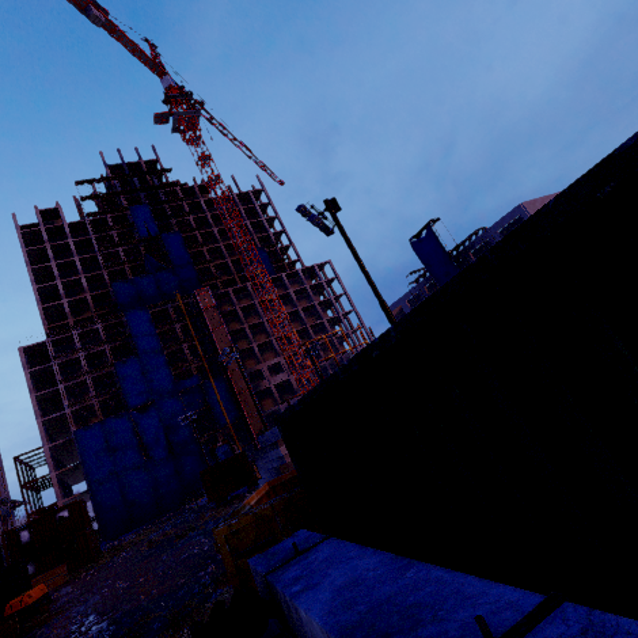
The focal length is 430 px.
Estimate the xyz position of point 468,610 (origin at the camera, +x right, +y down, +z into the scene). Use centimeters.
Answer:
(54, 107, 174)

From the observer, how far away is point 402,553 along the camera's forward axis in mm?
3164

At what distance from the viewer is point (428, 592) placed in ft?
6.61

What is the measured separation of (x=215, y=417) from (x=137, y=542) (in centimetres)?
3521

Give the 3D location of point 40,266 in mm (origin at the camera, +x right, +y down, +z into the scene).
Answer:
(-50780, -9486, 74066)

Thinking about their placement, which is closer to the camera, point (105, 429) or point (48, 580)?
point (48, 580)

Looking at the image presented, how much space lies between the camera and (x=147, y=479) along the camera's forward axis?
63.4 metres

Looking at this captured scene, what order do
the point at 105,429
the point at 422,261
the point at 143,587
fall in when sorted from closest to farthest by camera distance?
the point at 143,587
the point at 422,261
the point at 105,429

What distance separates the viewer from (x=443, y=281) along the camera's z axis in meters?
47.7

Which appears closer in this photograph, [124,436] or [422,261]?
[422,261]

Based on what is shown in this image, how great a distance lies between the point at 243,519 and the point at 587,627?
211 inches

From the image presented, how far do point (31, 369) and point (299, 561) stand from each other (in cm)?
7548

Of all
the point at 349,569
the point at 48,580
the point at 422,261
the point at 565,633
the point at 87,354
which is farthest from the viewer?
the point at 87,354

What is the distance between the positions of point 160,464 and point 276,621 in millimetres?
68469

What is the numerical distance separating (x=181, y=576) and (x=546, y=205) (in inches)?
617

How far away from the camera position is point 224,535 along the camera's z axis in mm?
6102

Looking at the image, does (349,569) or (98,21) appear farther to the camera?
(98,21)

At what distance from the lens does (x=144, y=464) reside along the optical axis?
63971 millimetres

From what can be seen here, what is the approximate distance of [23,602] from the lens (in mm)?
17077

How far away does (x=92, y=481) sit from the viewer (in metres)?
60.6

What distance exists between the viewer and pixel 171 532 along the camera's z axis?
29401mm

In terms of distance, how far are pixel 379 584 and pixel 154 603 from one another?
41.0 feet

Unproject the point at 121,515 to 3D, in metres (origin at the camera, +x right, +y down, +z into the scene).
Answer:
(-27.82, 27.30, 60.55)
